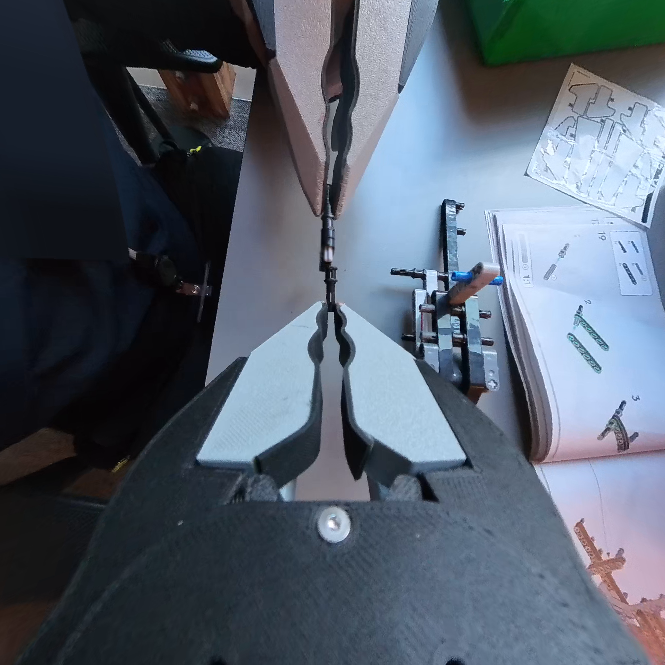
Question: From where this photo was taken, how far away is the sticker sheet located at (604, 150)? I need it in millimetres. Tell me briefly.
Answer: Roughly 237 mm from the viewpoint.

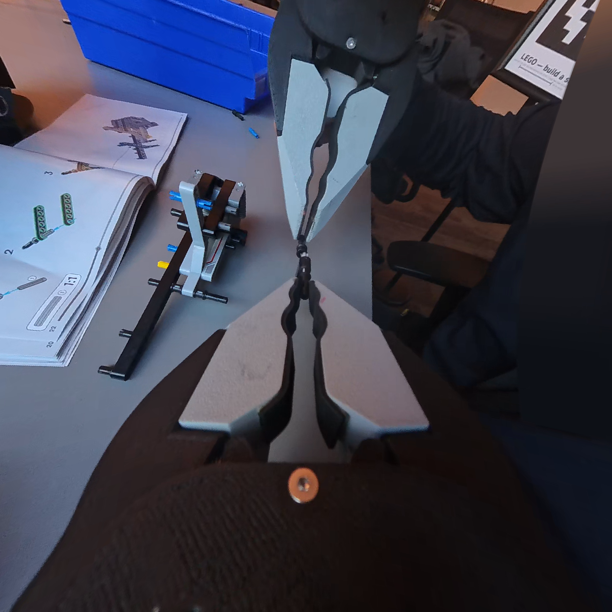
Question: From where this photo was taken, how far away is point (477, 238)? I need it in millimetres. Tell me briefly.
Answer: Roughly 1917 mm from the viewpoint.

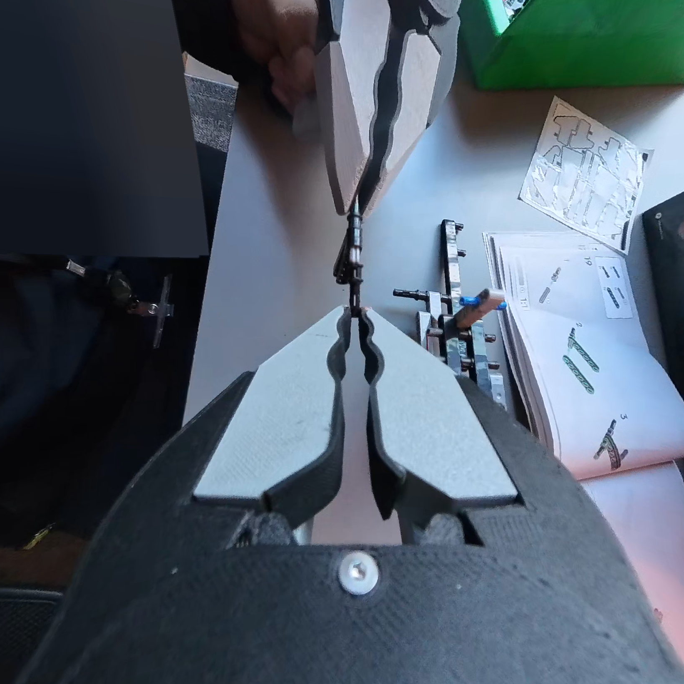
Question: From where this photo was taken, how far away is point (380, 369)? I need it in millimetres. Tell me briefly.
Answer: Roughly 98 mm from the viewpoint.

